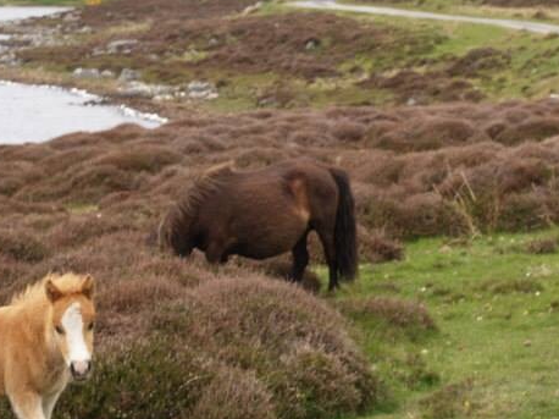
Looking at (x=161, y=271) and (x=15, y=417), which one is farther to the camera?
(x=161, y=271)

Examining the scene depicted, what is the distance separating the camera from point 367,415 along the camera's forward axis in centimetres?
1237

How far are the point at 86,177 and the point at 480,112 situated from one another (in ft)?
45.9

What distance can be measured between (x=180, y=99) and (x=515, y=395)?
5947 centimetres

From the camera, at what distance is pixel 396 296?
17.4 metres

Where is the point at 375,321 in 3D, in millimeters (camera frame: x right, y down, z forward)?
(1221, 1430, 15381)

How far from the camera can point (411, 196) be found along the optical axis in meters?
23.8

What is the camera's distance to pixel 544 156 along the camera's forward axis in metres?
25.1

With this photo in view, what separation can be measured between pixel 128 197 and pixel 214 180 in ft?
41.5

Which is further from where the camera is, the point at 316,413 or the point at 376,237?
the point at 376,237

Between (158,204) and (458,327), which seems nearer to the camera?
(458,327)

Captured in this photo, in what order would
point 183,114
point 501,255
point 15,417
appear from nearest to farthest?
point 15,417
point 501,255
point 183,114

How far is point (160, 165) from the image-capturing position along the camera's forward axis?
3354cm

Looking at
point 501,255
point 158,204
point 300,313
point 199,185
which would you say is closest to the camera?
point 300,313

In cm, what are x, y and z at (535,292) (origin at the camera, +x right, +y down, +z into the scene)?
(364, 118, 1715)

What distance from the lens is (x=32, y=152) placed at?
3974cm

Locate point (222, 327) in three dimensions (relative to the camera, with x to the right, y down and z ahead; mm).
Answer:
(-600, 1252, 12787)

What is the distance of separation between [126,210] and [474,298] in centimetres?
1007

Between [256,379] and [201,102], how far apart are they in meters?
57.3

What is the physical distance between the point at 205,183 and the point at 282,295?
2.69 meters

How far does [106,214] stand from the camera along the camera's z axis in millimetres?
24086

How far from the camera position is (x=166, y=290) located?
44.4 feet

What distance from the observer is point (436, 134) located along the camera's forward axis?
34914 mm
